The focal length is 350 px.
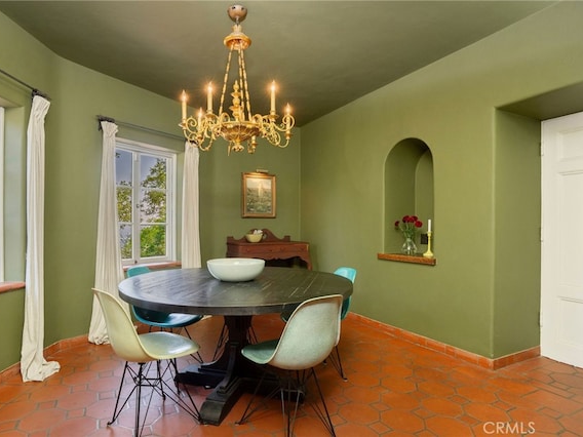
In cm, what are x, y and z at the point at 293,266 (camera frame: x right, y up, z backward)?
(2, -71, -525)

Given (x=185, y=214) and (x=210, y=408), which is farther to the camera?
(x=185, y=214)

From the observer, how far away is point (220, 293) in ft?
6.58

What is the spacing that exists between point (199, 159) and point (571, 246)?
3840 mm

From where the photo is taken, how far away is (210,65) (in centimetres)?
321

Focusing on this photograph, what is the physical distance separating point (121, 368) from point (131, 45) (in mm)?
2604

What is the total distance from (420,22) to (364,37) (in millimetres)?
410

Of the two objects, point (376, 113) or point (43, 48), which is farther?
point (376, 113)

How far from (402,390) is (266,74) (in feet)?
9.68

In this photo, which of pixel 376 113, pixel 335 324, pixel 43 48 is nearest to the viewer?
pixel 335 324

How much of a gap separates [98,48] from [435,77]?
298 cm

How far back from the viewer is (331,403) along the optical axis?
2.28 m

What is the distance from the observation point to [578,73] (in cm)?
236

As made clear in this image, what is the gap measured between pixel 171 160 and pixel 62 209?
4.76 feet

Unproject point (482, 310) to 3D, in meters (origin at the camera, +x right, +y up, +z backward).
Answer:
(1.55, -0.75, -2.93)

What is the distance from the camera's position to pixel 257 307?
5.77ft

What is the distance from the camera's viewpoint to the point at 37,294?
263cm

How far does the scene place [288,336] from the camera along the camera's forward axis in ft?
5.76

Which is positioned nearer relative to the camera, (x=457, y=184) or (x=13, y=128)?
(x=13, y=128)

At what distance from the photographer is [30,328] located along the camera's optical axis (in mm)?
2584

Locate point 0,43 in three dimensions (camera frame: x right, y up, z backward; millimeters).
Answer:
(-2043, 1228, -2415)

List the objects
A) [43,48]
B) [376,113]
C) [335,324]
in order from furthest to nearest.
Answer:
[376,113] > [43,48] > [335,324]

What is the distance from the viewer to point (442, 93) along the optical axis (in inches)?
127
